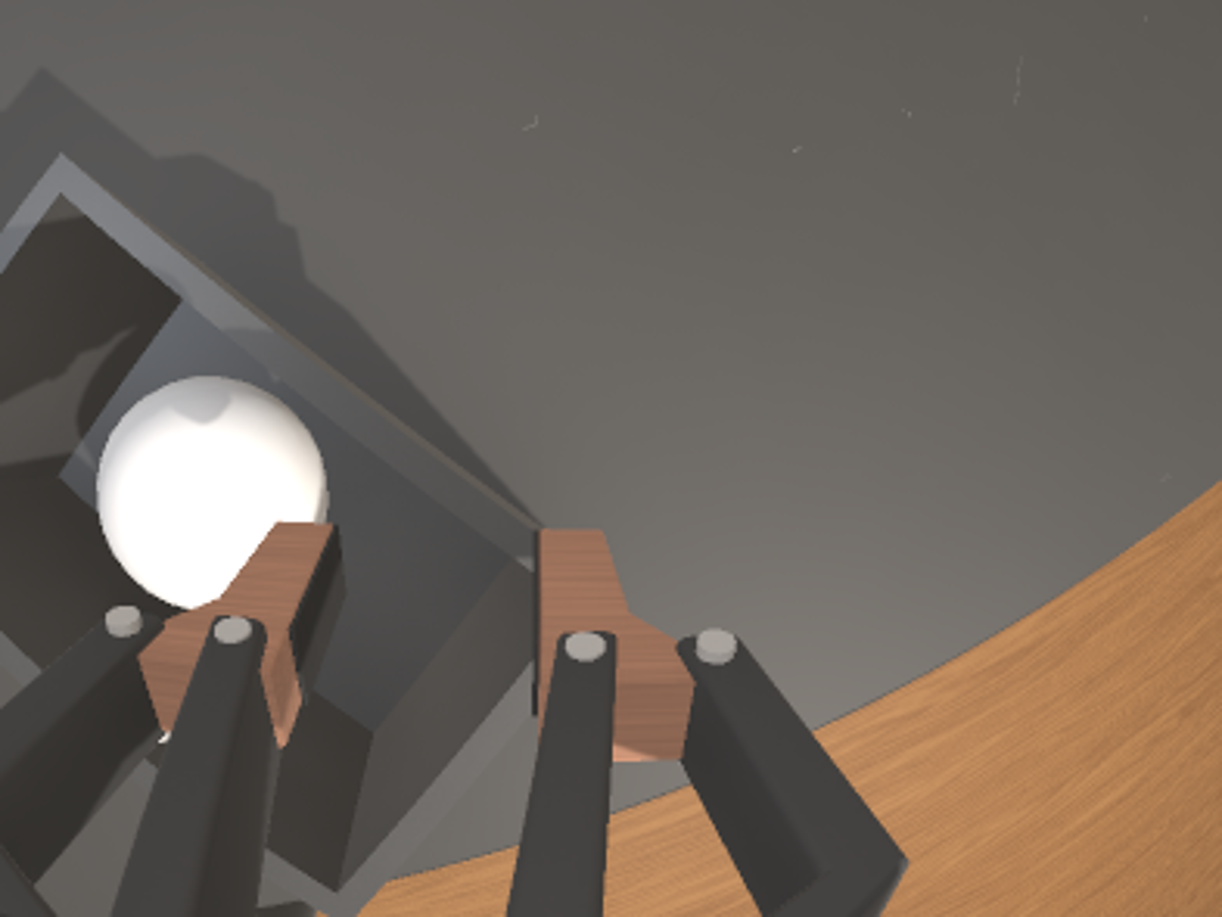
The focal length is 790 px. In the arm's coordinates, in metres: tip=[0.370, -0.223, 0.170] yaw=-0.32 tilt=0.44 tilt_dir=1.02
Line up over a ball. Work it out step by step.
Ball: at (203, 483)
Where the gripper would land: (440, 509)
Offset right in the image ~ -0.049 m
Offset up in the image ~ 0.009 m
Image right, in the arm's axes = (cos(yaw), sin(yaw)) = (cos(-0.32), sin(-0.32)) = (0.949, -0.315)
Image up, in the arm's axes = (-sin(yaw), cos(yaw)) = (0.315, 0.949)
Move = offset right * image right + offset up * image up = -0.049 * (0.949, -0.315) + 0.009 * (0.315, 0.949) = (-0.044, 0.024) m
Target = tip + move = (0.370, -0.223) + (-0.044, 0.024) = (0.326, -0.199) m
Length of the move = sqrt((-0.044)**2 + 0.024**2) = 0.050 m
Lined up before moving (within 0.02 m)? 0.050 >= 0.02, so no
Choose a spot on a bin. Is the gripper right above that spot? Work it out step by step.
Bin: at (48, 573)
Where the gripper would land: (440, 509)
Offset right in the image ~ -0.088 m
Offset up in the image ~ -0.013 m
Image right, in the arm's axes = (cos(yaw), sin(yaw)) = (cos(-0.32), sin(-0.32)) = (0.949, -0.315)
Image up, in the arm's axes = (-sin(yaw), cos(yaw)) = (0.315, 0.949)
Move = offset right * image right + offset up * image up = -0.088 * (0.949, -0.315) + (-0.013) * (0.315, 0.949) = (-0.088, 0.015) m
Target = tip + move = (0.370, -0.223) + (-0.088, 0.015) = (0.282, -0.208) m
Length of the move = sqrt((-0.088)**2 + 0.015**2) = 0.089 m
Lined up (within 0.02 m)? 0.089 >= 0.02, so no
